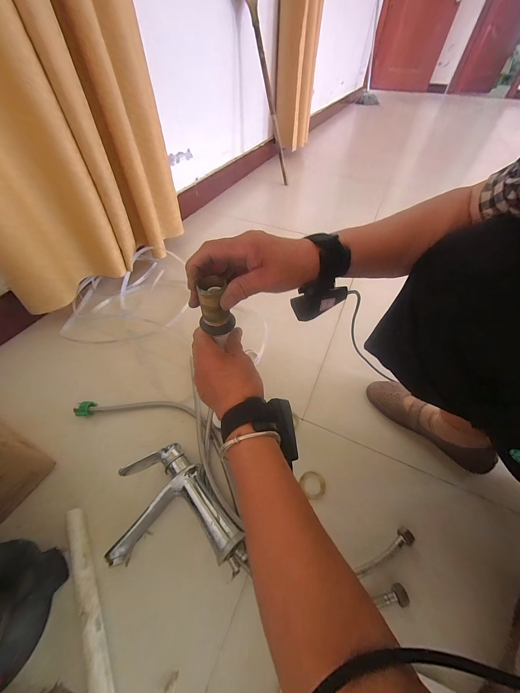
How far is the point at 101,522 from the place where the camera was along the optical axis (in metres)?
0.415

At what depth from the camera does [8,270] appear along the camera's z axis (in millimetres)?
540

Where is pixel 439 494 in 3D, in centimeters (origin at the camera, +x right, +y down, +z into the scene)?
(33.0, 27.2, 44.2)

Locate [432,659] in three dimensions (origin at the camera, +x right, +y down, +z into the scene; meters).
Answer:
(0.097, 0.176, 0.135)

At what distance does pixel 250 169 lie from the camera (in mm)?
1392

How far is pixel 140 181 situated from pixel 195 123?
101.1cm

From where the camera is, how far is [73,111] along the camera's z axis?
19.67 inches

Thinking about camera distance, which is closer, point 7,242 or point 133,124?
point 7,242

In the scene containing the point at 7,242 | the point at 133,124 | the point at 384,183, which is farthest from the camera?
the point at 384,183

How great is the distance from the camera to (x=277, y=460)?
0.214 meters

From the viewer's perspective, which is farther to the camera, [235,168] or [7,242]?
[235,168]

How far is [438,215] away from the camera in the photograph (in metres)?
0.267

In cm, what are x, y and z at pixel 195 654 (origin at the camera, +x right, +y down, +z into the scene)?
(-9.0, 43.2, 33.9)

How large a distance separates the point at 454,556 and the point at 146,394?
0.641 m

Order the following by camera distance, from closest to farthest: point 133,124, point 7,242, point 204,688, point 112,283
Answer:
1. point 204,688
2. point 7,242
3. point 133,124
4. point 112,283

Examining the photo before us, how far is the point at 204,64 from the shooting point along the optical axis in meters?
1.070

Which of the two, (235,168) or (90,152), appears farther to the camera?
(235,168)

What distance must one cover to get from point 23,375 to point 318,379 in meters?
0.751

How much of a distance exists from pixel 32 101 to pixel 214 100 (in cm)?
116.7

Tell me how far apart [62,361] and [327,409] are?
0.685 meters

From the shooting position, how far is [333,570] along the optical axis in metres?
0.166

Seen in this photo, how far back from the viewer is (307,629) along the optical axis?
135 mm

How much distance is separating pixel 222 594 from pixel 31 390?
61.6 centimetres
